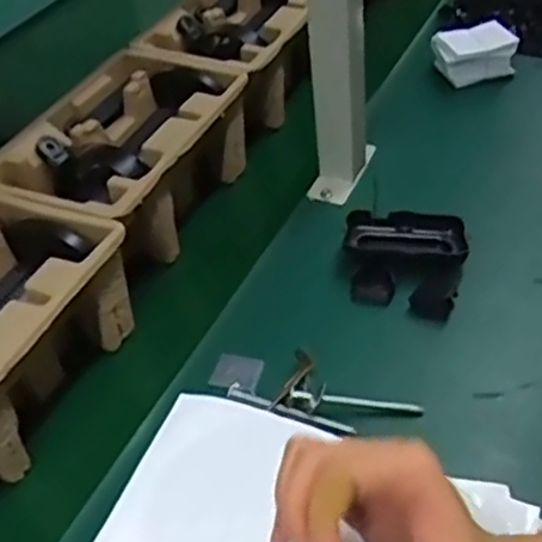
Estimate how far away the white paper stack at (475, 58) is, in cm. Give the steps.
Endpoints: (433, 63), (518, 44)
Real span: about 10.1 cm
Apparent span = sqrt((518 - 433)^2 + (63 - 44)^2) = 87 px
Focal length: about 740 px
Distance = focal length * real span / apparent span = 740 * 10.1 / 87 = 85.9 cm
